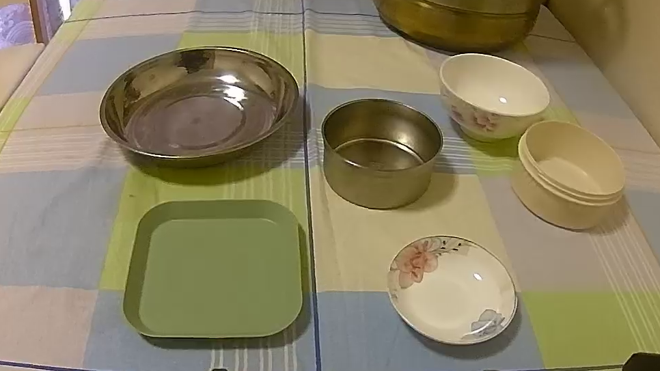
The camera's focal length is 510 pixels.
The photo shows the wide steel plate located at (x=199, y=106), relative to the floral saucer located at (x=452, y=288), on the left.
Toward the green square plate located at (x=216, y=270), the wide steel plate located at (x=199, y=106) needs a camera-frame move of 6.2 centimeters to the right, 18.0 centimeters down and 13.4 centimeters back.
Carrying the small steel bowl located at (x=382, y=152) to the floral white bowl located at (x=493, y=95) means a horizontal move to the right in the frame.
Toward the wide steel plate located at (x=199, y=106), the floral saucer located at (x=452, y=288) must move in the image in this vertical direction: up.
In image terms, the vertical direction the floral white bowl located at (x=493, y=95) must move to reach the floral saucer located at (x=452, y=288) is down.
